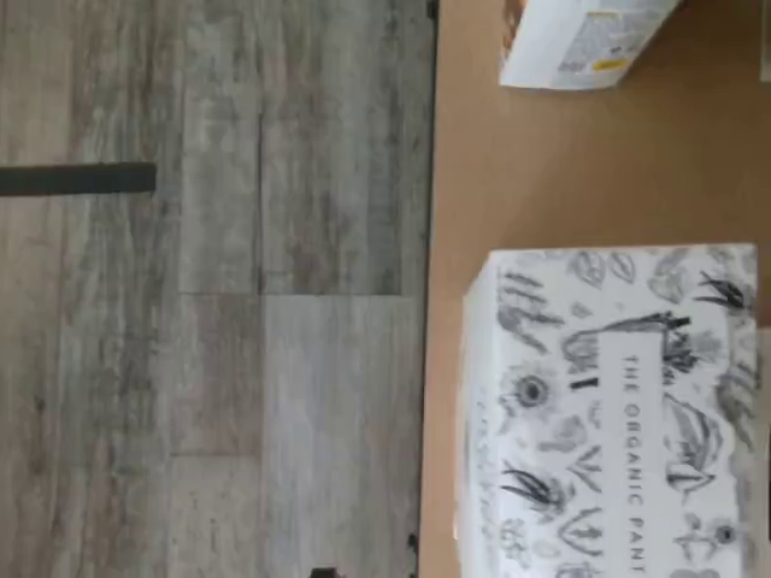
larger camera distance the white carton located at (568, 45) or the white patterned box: The white carton
